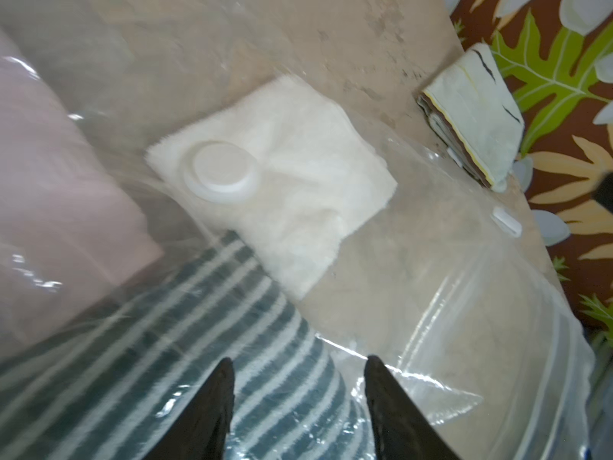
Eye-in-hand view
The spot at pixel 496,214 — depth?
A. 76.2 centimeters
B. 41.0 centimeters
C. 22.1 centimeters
B
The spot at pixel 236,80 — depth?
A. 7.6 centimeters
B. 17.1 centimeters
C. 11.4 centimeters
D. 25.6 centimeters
D
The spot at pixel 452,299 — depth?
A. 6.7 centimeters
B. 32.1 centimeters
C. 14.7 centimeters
B
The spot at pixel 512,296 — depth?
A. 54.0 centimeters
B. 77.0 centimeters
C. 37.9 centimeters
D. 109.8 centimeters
C
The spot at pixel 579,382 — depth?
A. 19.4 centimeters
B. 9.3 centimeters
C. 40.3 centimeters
C
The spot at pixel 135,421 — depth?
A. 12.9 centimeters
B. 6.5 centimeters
A
